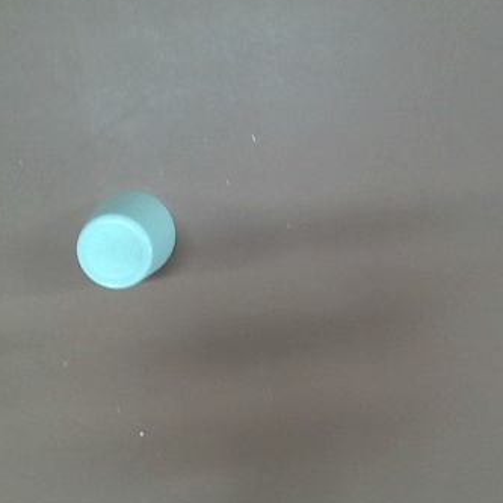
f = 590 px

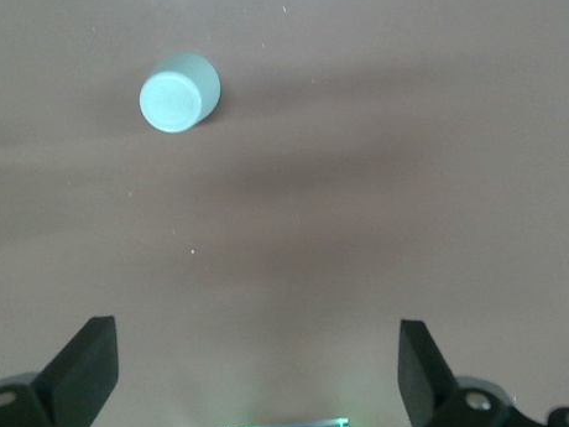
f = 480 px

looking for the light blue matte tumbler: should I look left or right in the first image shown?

left

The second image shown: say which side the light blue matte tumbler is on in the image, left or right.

left

